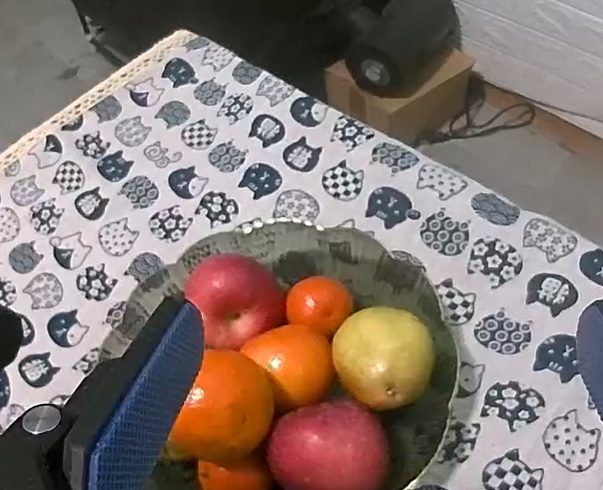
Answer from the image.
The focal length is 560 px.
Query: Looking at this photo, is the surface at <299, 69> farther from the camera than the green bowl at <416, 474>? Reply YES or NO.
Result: YES.
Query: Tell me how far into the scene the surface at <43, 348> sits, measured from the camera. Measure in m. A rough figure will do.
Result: It's about 0.43 m away.
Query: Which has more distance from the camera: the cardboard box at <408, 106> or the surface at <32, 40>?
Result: I think the surface at <32, 40>.
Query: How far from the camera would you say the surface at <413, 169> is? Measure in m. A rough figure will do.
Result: Somewhere near 0.47 m.
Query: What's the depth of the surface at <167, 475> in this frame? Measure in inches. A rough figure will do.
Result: Estimated at 14 in.
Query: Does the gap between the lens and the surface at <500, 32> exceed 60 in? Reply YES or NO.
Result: NO.
